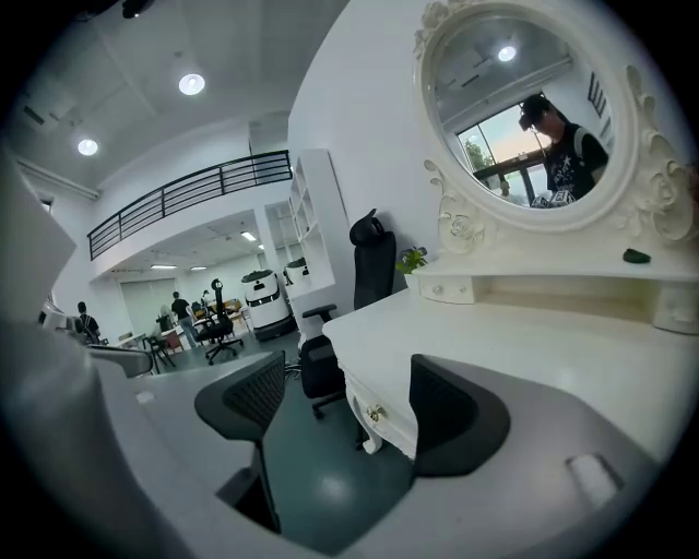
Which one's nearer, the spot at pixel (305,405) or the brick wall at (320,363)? Not in the image.
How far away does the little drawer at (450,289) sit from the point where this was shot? Around 379 mm.
